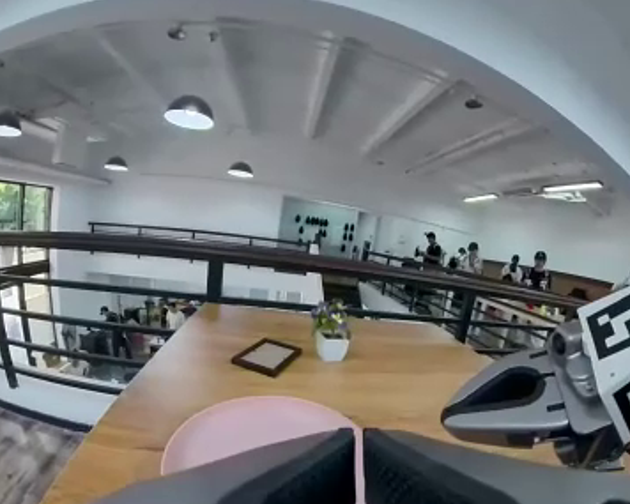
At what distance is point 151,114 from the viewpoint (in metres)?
4.792

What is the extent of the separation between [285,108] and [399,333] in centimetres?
507.9

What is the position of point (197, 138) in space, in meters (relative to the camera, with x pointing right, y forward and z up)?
(-2.486, 5.496, 2.425)

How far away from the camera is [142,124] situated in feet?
16.589

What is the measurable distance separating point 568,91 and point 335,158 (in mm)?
4967

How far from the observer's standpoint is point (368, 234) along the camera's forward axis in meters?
6.226

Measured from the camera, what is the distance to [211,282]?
1112 mm

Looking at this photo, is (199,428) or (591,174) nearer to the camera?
(199,428)

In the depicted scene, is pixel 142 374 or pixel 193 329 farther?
pixel 193 329

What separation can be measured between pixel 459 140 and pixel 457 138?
0.067 metres

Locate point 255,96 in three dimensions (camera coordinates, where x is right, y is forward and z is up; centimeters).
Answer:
(-107.9, 456.7, 275.8)

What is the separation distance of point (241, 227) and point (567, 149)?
6391 millimetres

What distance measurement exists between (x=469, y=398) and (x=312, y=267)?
3.134 ft

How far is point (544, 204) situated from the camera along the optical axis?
4.516m

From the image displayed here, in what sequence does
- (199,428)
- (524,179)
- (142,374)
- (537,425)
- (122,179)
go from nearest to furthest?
(537,425), (199,428), (142,374), (524,179), (122,179)

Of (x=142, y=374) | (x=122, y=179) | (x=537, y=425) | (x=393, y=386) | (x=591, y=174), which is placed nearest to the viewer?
(x=537, y=425)

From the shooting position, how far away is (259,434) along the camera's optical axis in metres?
0.327

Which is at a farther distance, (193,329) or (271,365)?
(193,329)

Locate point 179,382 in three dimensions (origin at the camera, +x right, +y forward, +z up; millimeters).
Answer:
(-264, 447, -236)

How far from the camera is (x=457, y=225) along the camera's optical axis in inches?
238.80

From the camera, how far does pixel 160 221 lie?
19.135 ft

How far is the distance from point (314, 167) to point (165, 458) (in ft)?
20.028

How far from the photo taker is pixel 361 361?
64.8 centimetres
